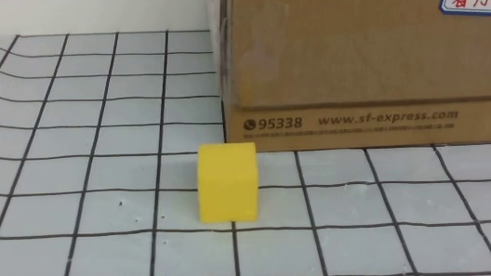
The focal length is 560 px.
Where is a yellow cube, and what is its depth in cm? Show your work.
Location: (228, 170)
Edges: (228, 144), (228, 221)
Apparent size = 221 - 144 = 77 px
Real size ≈ 4.8 cm
Distance from the camera = focal length × real size / apparent size = 560 × 4.8 / 77 = 34.9 cm
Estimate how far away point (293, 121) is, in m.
0.386
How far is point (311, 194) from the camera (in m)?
0.370
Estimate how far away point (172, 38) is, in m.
0.555
